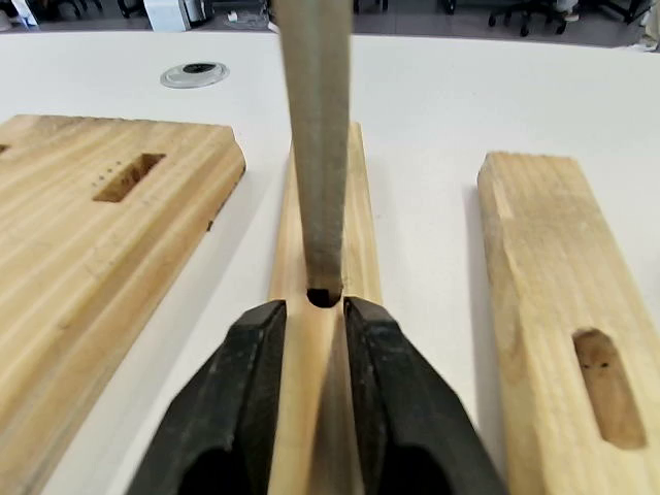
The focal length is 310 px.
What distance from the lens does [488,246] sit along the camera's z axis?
5.39 inches

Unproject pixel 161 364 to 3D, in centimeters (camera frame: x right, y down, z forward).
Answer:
(-5.9, 3.2, 11.5)

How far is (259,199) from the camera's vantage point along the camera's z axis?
17.5 cm

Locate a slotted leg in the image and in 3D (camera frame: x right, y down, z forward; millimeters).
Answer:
(562,300), at (78, 8, 103)

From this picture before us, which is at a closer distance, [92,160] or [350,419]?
[350,419]

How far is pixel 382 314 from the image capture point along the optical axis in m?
0.08

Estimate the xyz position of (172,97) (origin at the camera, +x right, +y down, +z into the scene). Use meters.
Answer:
(-0.123, -0.145, 0.256)

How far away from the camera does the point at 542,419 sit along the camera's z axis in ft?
0.26

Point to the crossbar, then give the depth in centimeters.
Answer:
(316, 143), 6.6 centimeters

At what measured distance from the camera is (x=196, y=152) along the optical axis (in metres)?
0.15

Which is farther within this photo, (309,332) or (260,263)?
(260,263)

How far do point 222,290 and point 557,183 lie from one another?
0.520 ft

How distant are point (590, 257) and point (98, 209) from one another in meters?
0.19

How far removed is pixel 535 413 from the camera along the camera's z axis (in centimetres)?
8.2

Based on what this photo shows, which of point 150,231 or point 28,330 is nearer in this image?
point 28,330

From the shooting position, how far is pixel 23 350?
0.284 feet

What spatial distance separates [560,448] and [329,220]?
0.261ft

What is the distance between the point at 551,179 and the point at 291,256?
125 mm

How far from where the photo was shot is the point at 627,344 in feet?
0.30
